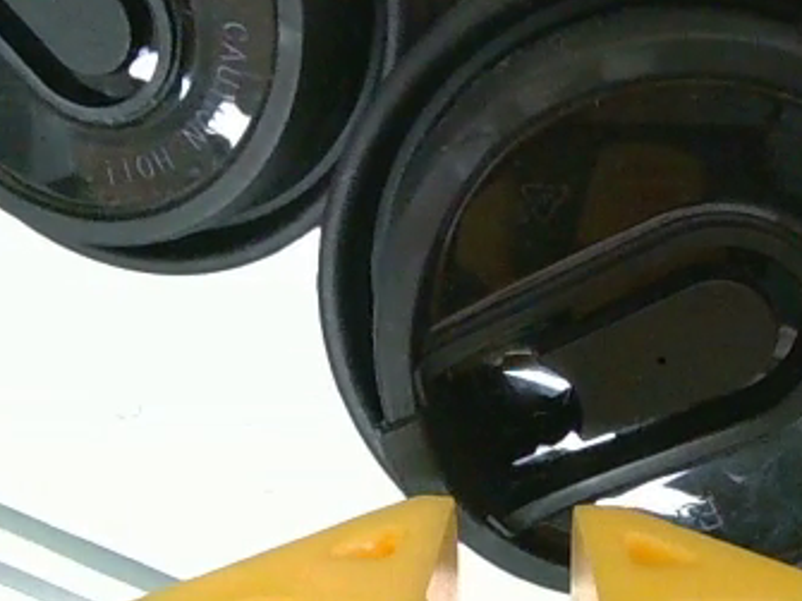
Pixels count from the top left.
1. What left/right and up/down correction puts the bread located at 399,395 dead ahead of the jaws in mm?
not in this picture
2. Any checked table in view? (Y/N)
N
3. How deep is the takeout coffee located at 678,295 relative to the fingertips, in the gripper's pointing direction in mm? Digits only.
18
